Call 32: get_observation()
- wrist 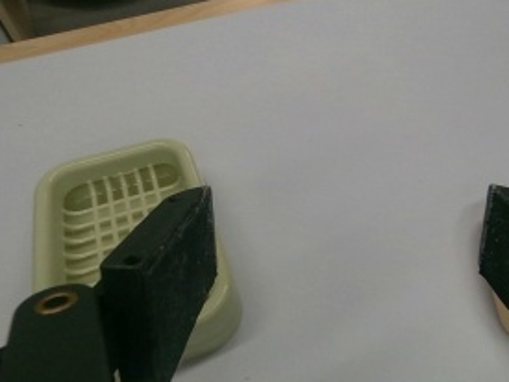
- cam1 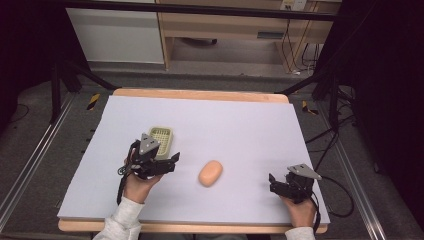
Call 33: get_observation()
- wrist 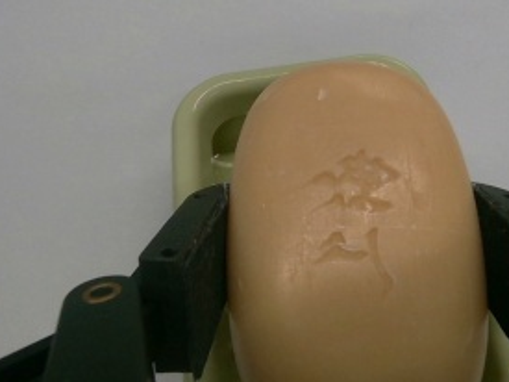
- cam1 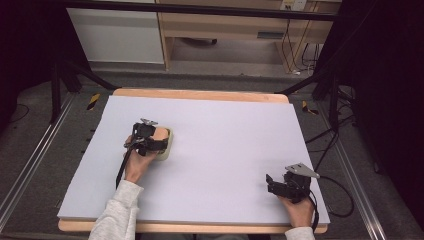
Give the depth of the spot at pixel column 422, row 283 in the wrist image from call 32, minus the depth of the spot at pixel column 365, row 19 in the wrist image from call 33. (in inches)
1.2 inches.
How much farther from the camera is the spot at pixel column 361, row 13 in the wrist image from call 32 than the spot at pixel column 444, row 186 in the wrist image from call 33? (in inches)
12.7 inches.
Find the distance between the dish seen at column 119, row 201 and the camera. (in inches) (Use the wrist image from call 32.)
Roughly 9.9 inches.
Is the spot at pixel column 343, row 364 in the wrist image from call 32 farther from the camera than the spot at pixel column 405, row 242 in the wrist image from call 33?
Yes.
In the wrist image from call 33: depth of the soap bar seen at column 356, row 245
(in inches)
Roughly 2.9 inches.
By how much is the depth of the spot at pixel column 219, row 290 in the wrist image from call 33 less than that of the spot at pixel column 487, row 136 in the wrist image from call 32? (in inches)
7.6 inches.
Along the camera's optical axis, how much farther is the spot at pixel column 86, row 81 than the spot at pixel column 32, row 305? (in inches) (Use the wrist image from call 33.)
Roughly 1.5 inches.
